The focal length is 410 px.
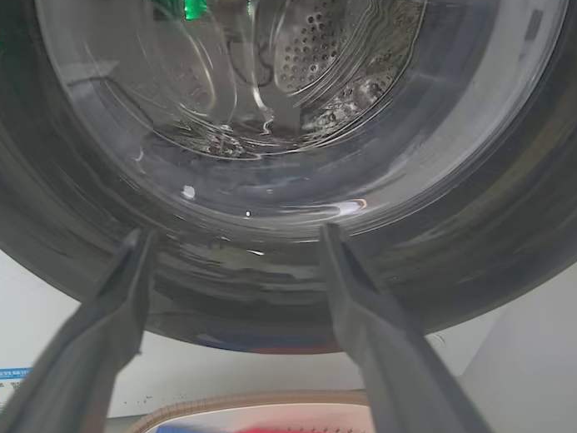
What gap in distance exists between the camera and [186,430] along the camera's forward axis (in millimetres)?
379

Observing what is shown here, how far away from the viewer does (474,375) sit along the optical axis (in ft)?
2.053

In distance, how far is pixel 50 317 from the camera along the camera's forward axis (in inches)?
14.30

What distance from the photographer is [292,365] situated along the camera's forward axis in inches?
19.02

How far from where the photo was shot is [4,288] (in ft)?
1.095

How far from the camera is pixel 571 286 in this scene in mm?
817

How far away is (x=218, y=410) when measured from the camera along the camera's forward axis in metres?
0.390

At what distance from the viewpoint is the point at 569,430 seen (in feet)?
1.876
